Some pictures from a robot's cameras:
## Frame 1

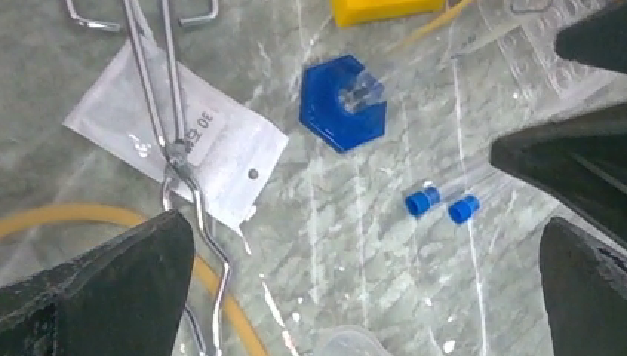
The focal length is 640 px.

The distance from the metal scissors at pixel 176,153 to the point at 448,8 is 20.2 cm.
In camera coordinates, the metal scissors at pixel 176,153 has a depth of 32.7 cm.
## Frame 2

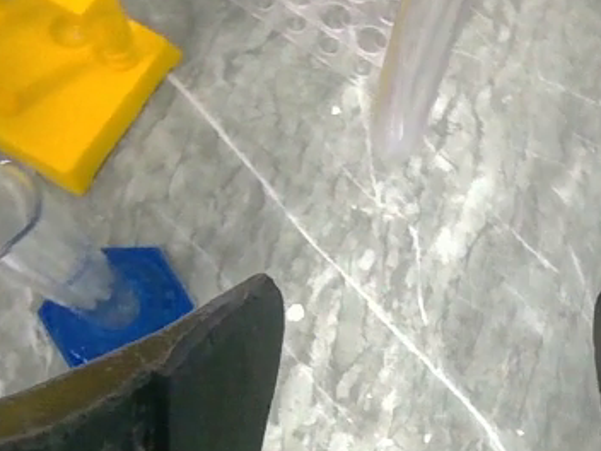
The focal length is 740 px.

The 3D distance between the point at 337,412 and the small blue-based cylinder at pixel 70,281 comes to 14.7 cm.
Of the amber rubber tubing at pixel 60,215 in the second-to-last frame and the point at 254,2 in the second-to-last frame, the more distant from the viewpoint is the point at 254,2 in the second-to-last frame.
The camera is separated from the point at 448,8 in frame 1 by 41.0 cm.
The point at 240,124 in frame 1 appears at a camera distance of 34.2 cm.
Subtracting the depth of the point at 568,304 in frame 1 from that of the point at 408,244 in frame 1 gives 25.2 cm.
